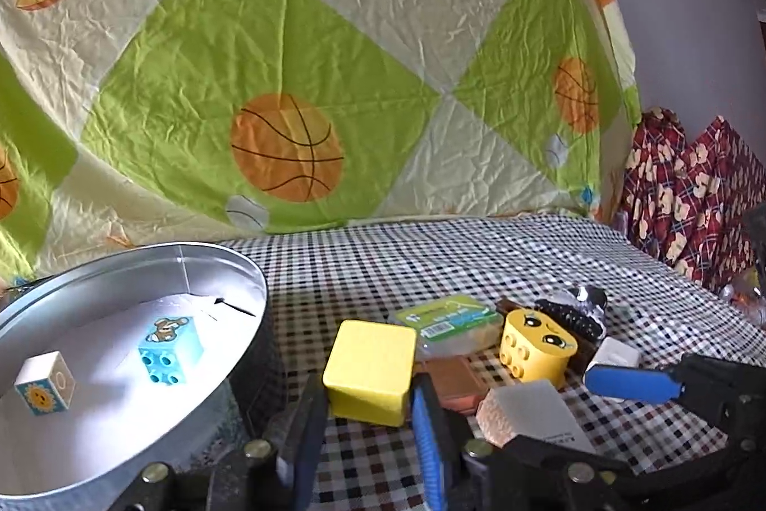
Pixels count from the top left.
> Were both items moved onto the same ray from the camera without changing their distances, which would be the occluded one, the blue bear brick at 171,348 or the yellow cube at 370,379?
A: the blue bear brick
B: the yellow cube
A
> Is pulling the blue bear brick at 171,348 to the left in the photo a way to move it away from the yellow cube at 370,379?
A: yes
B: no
A
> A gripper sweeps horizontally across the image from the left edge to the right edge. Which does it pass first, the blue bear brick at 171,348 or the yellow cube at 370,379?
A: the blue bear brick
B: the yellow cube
A
